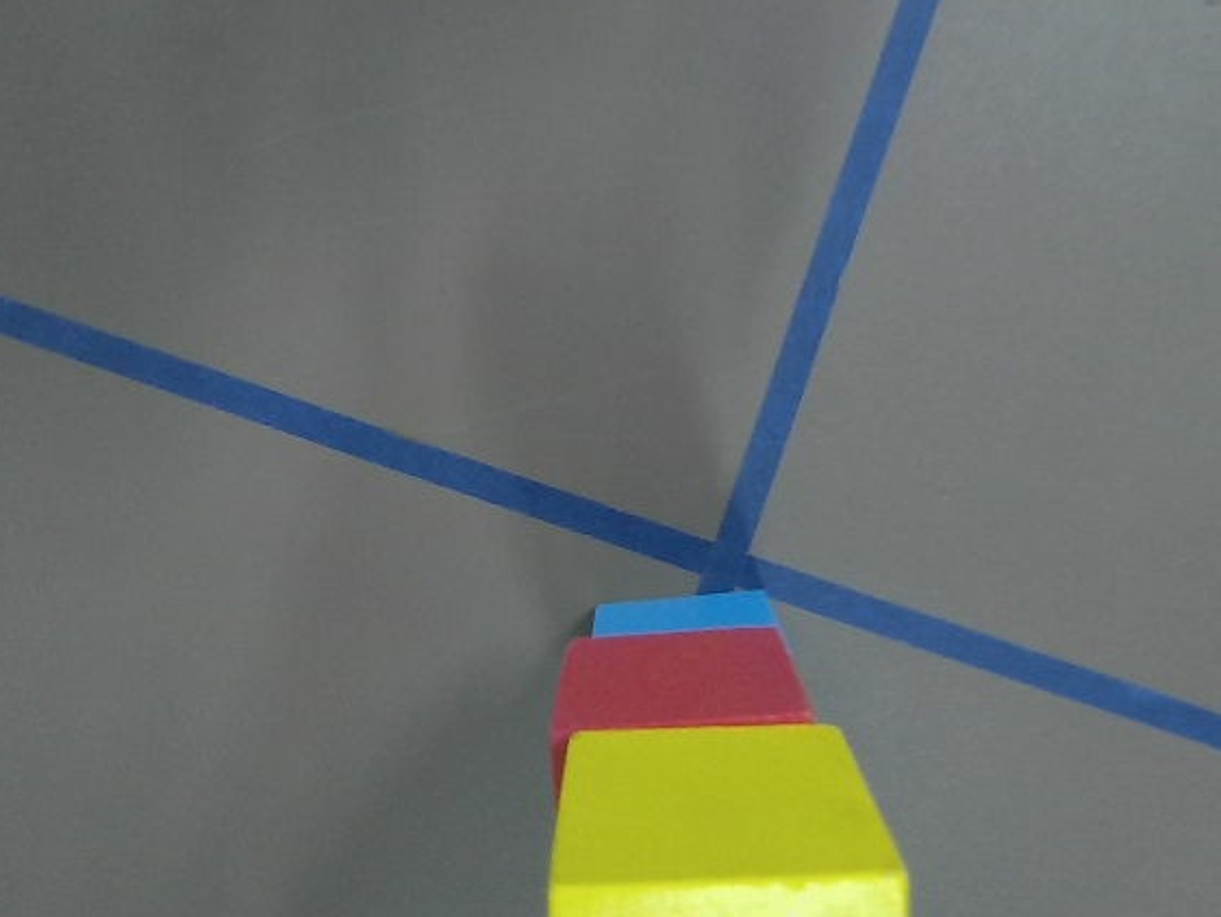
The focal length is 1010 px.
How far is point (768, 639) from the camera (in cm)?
21.8
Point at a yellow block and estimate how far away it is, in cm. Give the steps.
Pixel: (748, 820)
Opposite edges: (559, 821), (883, 821)
Size in the image = 883 − 559 = 324 px
Physical size ≈ 4.9 cm
Depth = focal length × physical size / size in the image = 1010 × 4.9 / 324 = 15.3 cm
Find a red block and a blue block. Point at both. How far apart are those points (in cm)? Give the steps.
Red block: pixel (687, 679), depth ≈ 20.2 cm
Blue block: pixel (613, 613), depth ≈ 27.2 cm
Difference in the image plane ≈ 1.8 cm
Depth difference = 27.2 − 20.2 = 7.0 cm
Straight-line distance = √(difference in the image plane² + depth difference²) = √(1.8² + 7.0²) = 7.2 cm
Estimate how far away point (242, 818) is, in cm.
28.8
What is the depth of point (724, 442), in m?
0.28
